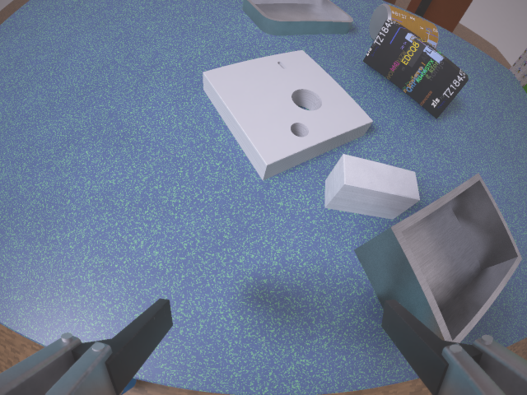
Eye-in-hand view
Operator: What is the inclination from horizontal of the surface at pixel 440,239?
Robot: 0°
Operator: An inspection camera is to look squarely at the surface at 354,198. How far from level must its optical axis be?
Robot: 0°
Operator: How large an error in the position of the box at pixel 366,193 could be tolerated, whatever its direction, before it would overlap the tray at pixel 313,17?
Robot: 0.243 metres
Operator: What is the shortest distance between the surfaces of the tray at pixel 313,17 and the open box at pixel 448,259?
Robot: 0.299 metres
